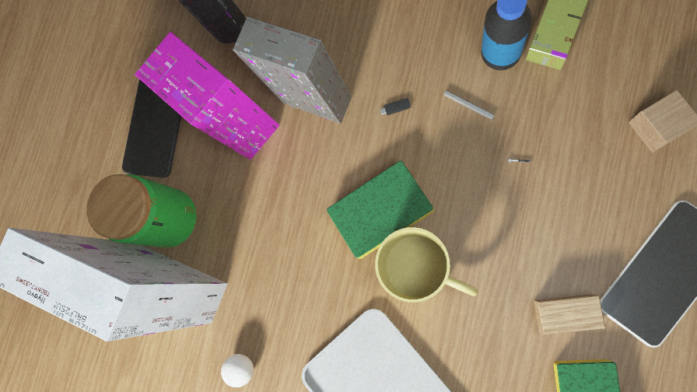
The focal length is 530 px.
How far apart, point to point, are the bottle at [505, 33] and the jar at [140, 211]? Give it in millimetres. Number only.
458
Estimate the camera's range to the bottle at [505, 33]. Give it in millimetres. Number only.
590
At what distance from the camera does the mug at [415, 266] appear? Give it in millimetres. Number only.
660
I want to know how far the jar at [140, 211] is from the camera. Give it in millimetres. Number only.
608
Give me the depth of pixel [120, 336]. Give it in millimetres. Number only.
509
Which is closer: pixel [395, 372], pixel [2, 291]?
pixel [395, 372]
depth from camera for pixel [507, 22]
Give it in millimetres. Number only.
578
